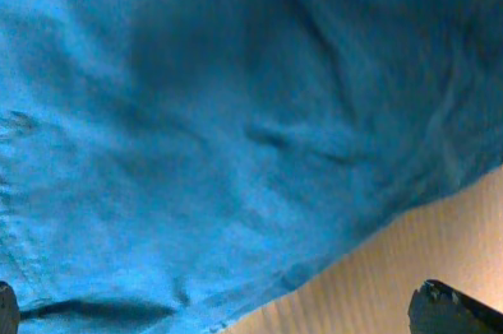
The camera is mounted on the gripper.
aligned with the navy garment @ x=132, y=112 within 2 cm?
No

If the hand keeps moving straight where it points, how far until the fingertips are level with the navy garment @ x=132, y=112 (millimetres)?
73

